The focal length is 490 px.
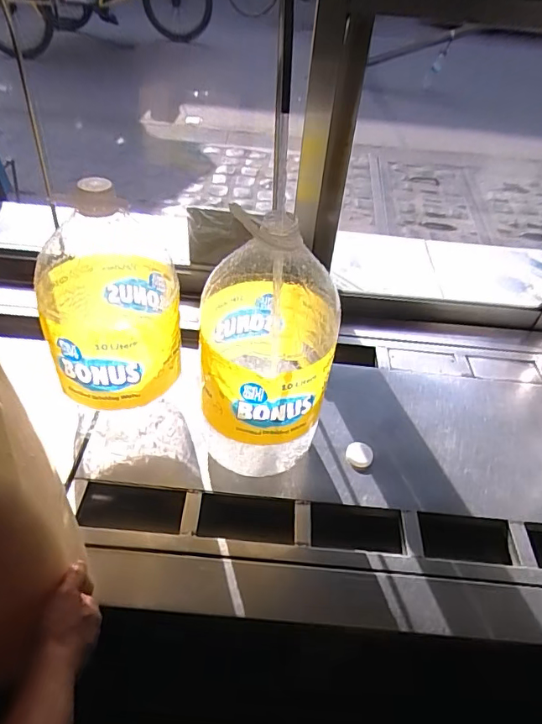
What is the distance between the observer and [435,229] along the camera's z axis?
272.3 centimetres

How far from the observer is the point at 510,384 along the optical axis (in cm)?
108.9

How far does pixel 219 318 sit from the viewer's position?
2.697 feet

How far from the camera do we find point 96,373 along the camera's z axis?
70.7cm

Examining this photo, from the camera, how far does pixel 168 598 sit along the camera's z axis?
2.260 feet

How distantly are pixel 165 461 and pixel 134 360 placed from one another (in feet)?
0.758

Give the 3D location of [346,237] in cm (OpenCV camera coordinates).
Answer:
(23.1, -37.9, 148.8)

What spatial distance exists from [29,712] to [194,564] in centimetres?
35.9

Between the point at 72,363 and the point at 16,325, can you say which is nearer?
the point at 72,363

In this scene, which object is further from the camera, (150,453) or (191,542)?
(150,453)

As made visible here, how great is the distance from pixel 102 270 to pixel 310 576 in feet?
1.944

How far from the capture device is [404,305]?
48.58 inches

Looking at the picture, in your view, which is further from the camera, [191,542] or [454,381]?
[454,381]

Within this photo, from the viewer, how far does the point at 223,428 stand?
2.453ft

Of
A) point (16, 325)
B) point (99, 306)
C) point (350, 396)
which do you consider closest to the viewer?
point (99, 306)

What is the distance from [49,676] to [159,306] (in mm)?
567

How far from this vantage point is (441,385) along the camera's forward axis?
1.056m

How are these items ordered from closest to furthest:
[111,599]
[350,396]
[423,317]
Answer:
[111,599] → [350,396] → [423,317]

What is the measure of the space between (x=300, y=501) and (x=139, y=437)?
1.001 feet

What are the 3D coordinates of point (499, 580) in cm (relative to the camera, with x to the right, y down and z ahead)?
(34.9, 33.3, 74.5)

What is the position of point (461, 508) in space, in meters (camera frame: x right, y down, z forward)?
(0.327, 0.252, 0.840)

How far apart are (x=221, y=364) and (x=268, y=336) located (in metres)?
0.211

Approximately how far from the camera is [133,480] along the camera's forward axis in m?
0.816
